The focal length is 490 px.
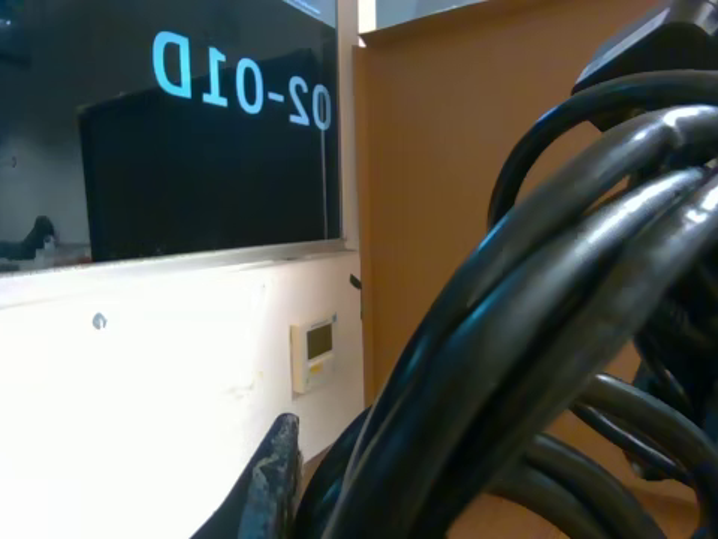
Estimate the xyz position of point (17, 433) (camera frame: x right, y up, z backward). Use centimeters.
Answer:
(-34.0, -16.3, -46.3)

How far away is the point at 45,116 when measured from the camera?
20.42 inches

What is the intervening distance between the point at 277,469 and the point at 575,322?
1.81 inches

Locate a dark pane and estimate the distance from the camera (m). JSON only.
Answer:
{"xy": [208, 165], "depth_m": 0.723}

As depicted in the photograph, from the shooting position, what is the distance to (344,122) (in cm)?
101.1

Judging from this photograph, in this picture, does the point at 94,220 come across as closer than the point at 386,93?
Yes

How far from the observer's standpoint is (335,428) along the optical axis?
0.967 m

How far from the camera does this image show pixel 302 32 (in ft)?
2.967

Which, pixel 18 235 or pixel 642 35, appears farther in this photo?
pixel 18 235

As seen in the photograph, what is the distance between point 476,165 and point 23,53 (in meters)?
0.675

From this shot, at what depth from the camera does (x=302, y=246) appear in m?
0.916

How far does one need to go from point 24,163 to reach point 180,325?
25.9 centimetres

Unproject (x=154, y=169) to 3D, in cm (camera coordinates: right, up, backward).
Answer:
(-27.6, 13.4, -64.3)

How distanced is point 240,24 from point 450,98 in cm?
37.8

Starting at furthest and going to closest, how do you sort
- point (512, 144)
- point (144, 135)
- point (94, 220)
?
point (512, 144)
point (144, 135)
point (94, 220)

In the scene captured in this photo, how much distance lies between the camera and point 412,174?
937mm

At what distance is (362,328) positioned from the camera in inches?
41.36

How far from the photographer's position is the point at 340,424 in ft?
3.225
